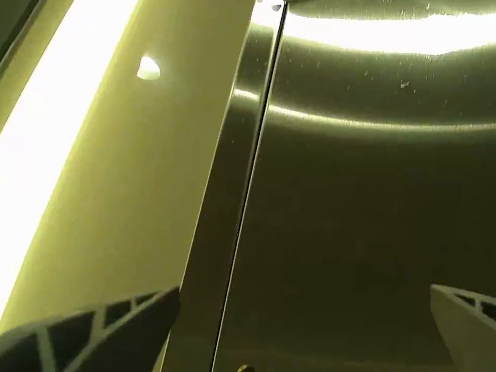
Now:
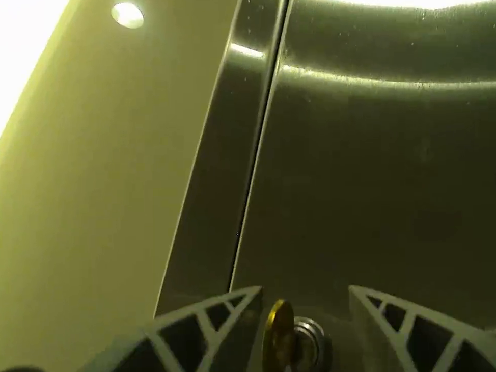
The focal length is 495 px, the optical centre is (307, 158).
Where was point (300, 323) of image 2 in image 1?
out of view
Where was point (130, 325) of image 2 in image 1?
hidden
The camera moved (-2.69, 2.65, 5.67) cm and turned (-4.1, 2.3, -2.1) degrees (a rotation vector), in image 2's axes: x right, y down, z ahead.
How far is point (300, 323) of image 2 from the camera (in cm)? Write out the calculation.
Match in image 1: out of view, so can't triangulate
Depth ≈ 15.0 cm
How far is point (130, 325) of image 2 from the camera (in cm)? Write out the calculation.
Match in image 1: hidden, so can't triangulate
Depth ≈ 17.2 cm
